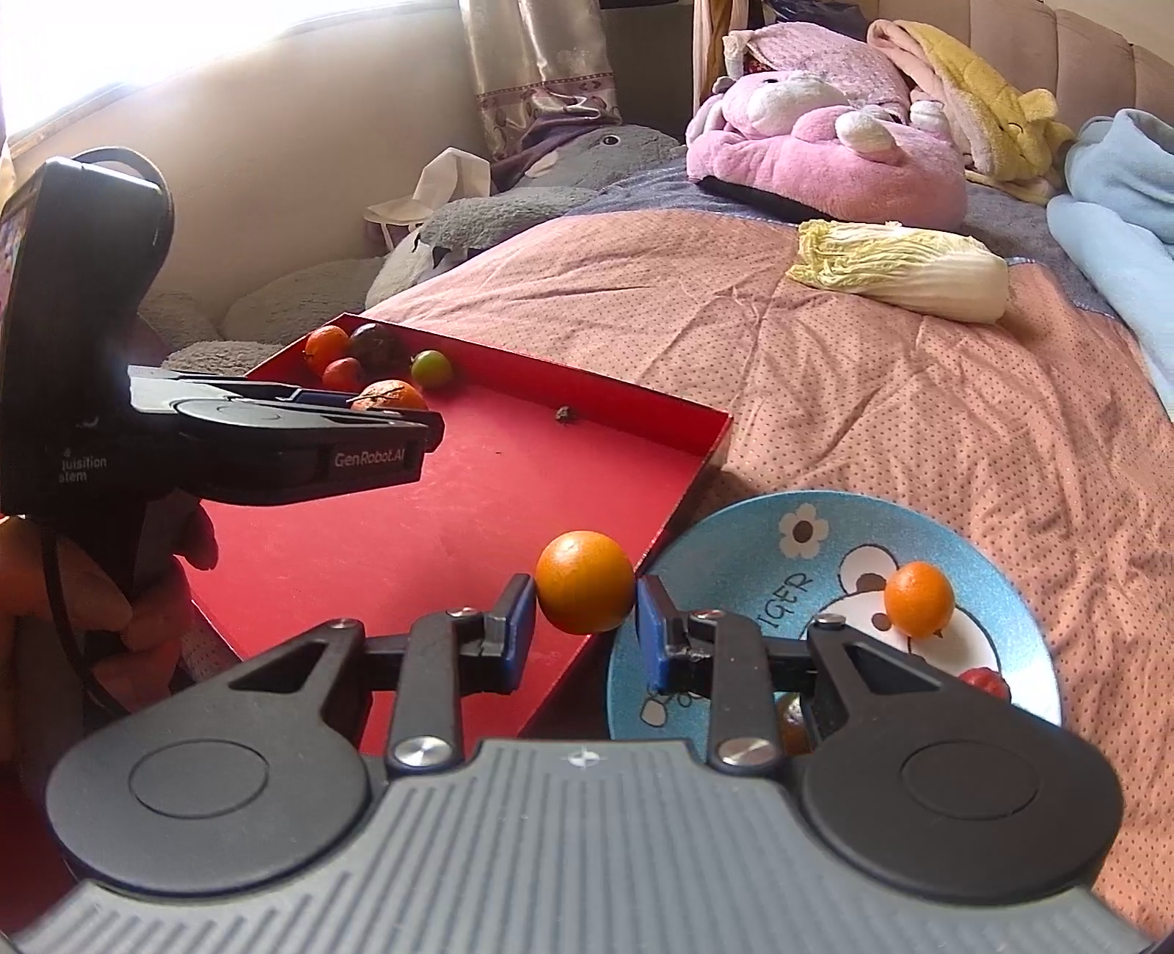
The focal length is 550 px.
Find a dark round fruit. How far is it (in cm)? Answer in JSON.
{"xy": [376, 346], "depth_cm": 37.6}
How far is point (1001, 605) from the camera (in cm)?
20.0
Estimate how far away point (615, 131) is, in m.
1.271
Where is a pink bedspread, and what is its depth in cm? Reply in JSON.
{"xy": [1029, 432], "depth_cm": 28.9}
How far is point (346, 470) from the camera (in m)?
0.143
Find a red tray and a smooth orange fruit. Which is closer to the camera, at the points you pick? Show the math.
Red tray: at (511, 478), depth: about 30.4 cm
Smooth orange fruit: at (585, 581), depth: about 13.3 cm
Depths: 13.3 < 30.4
Closer: smooth orange fruit
